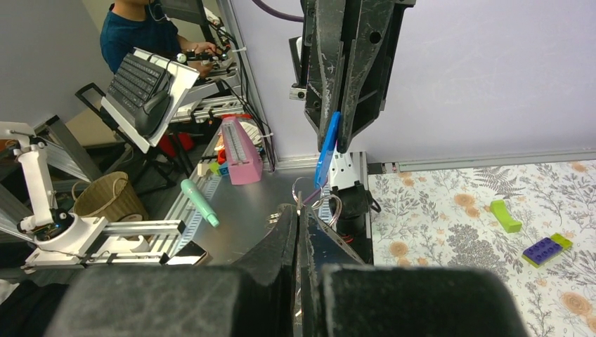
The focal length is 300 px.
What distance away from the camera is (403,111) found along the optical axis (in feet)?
2.796

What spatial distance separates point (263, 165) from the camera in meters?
1.014

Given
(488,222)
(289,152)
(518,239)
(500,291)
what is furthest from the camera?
(289,152)

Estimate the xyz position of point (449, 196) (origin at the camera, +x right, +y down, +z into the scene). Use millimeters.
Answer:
(371, 61, 756)

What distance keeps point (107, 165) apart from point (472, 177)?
2599 mm

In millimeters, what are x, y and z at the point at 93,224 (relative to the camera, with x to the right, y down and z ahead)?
(-598, 151, 869)

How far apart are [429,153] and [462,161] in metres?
0.099

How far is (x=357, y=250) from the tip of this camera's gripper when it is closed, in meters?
0.567

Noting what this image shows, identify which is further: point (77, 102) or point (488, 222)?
point (77, 102)

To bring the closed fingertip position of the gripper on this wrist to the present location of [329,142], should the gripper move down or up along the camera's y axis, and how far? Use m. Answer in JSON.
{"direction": "up", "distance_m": 0.035}

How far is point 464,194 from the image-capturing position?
2.460 ft

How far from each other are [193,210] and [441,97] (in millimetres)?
770

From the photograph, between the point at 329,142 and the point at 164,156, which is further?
the point at 164,156

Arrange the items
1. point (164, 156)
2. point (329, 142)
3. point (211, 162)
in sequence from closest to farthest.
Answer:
point (329, 142) → point (211, 162) → point (164, 156)

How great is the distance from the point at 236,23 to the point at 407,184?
1.983 feet

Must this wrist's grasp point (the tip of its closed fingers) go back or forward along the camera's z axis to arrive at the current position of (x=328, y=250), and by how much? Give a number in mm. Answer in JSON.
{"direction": "back", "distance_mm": 63}

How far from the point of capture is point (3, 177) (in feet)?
6.529

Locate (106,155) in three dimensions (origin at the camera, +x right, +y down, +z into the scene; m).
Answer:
(-1.689, -0.144, 2.619)

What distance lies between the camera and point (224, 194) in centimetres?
92.9

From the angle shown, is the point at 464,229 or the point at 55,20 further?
the point at 55,20

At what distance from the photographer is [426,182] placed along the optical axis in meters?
0.809

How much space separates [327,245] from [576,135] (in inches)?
41.97

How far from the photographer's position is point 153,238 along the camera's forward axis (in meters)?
0.842

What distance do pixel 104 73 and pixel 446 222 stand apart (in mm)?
2490

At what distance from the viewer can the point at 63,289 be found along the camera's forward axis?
84.8 cm

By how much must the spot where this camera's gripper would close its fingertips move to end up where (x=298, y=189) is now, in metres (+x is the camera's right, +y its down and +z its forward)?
(-0.007, 0.034, 0.736)

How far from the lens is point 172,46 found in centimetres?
148.9
